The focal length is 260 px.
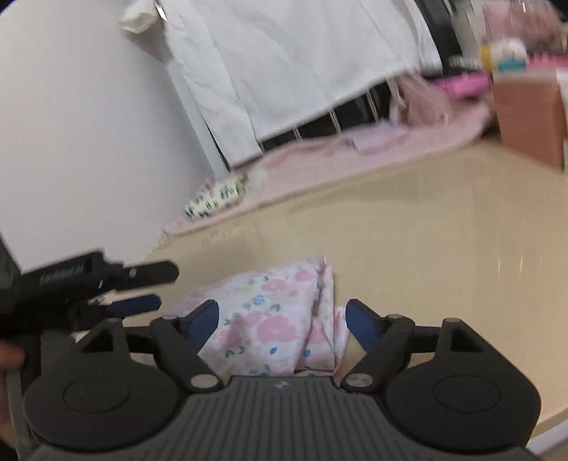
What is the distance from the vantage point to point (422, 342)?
7.3 centimetres

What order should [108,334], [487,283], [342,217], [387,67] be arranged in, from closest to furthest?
[108,334] → [487,283] → [342,217] → [387,67]

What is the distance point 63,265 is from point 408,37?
838 millimetres

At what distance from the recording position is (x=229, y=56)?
64.1cm

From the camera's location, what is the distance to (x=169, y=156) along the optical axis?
79.4 cm

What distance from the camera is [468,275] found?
16.8cm

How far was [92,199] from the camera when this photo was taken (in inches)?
19.95

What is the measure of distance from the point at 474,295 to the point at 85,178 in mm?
722

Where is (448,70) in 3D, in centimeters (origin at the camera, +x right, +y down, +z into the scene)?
(45.7, -47.9, 52.1)

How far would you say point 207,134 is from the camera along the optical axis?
94.5 centimetres

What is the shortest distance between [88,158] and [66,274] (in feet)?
1.890

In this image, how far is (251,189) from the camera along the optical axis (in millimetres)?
603

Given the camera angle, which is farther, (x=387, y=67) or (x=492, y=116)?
(x=387, y=67)

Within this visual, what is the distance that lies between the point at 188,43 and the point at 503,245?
0.911m

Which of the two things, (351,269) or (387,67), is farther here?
(387,67)

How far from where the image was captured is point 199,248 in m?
0.483

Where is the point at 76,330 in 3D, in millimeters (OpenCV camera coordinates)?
(-173, 73, 163)

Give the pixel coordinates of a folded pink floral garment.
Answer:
[270, 316]
